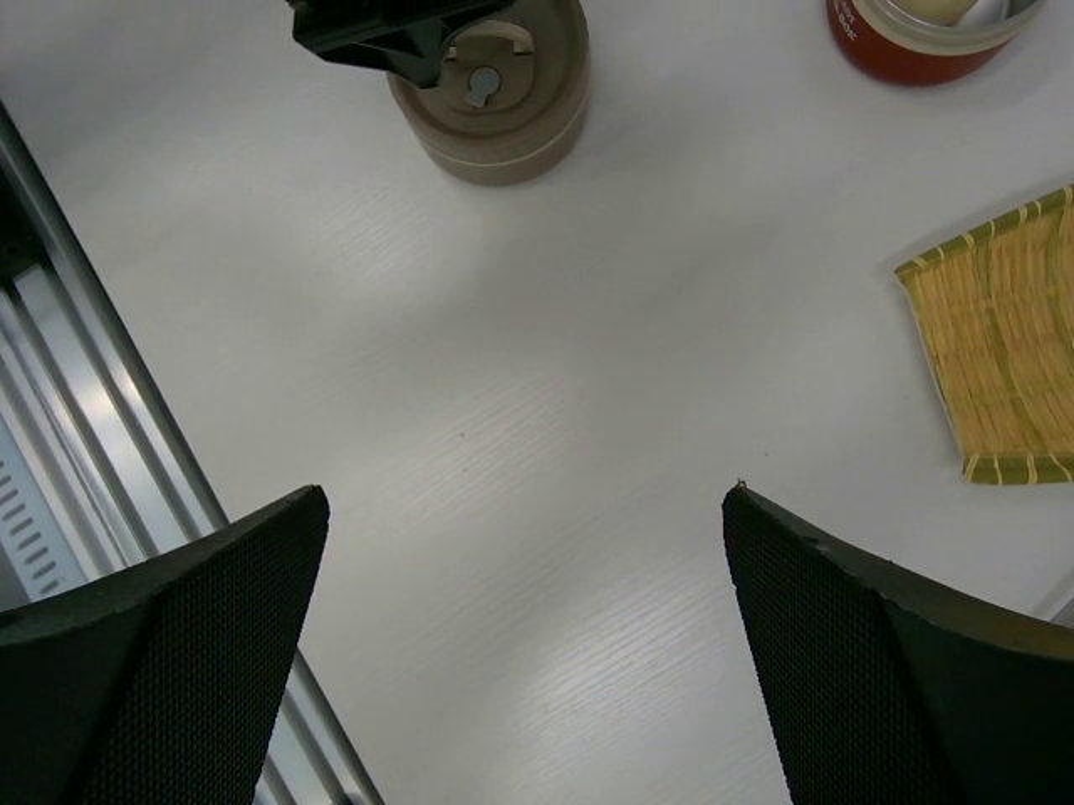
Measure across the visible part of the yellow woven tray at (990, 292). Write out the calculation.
True size ≈ 14.2 cm
Edge pixels: (985, 225), (985, 482)
Apparent size = 482 - 225 = 257 px
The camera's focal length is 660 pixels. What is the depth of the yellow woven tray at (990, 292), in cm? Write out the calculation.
Distance from the camera = focal length * true size / apparent size = 660 * 14.2 / 257 = 36.5 cm
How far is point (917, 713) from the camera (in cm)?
7.5
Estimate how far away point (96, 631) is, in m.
0.072
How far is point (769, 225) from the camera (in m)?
0.404
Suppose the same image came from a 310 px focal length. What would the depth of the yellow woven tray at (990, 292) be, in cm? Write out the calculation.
Distance from the camera = focal length * true size / apparent size = 310 * 14.2 / 257 = 17.1 cm
